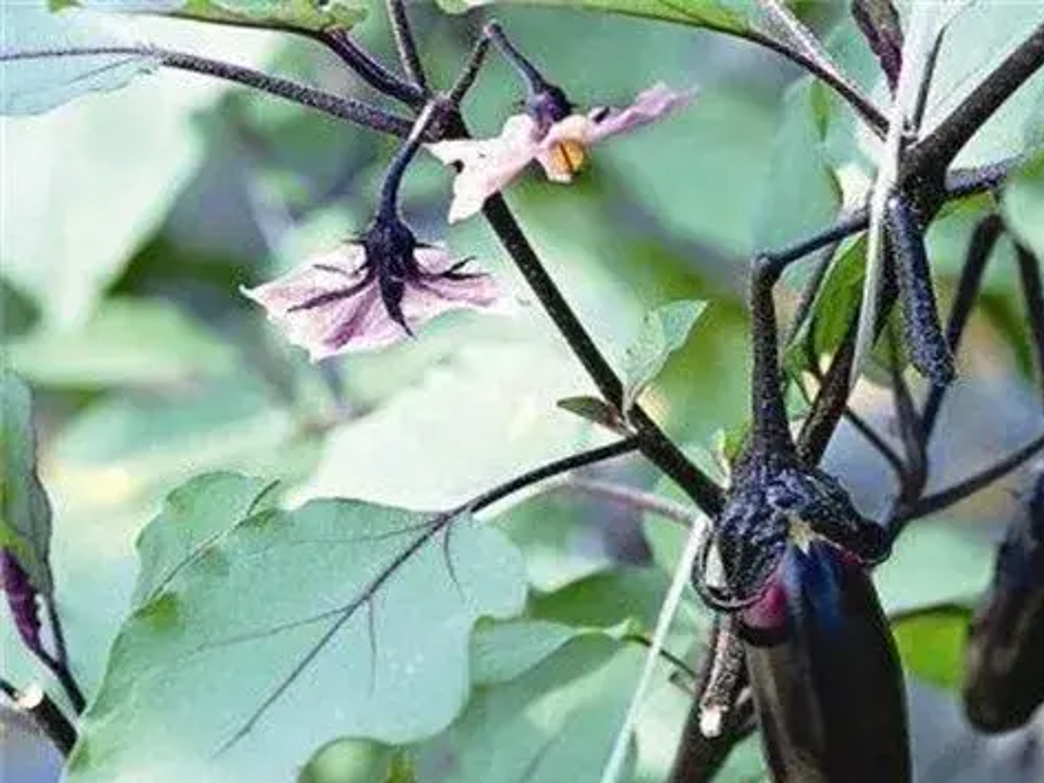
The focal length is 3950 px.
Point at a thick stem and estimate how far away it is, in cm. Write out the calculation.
Location: (597, 360)
Edges: (484, 206), (711, 515)
Size in pixels = sqrt((711 - 484)^2 + (515 - 206)^2) = 383 px
Actual size ≈ 7.9 cm
Depth = focal length * actual size / size in pixels = 3950 * 7.9 / 383 = 81.5 cm
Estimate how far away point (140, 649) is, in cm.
80.1
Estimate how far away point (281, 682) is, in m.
0.797
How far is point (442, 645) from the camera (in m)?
0.801
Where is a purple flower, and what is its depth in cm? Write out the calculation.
Location: (544, 144)
Edges: (453, 181), (689, 93)
Size in pixels = sqrt((689 - 453)^2 + (181 - 93)^2) = 252 px
Actual size ≈ 5.0 cm
Depth = focal length * actual size / size in pixels = 3950 * 5.0 / 252 = 78.4 cm
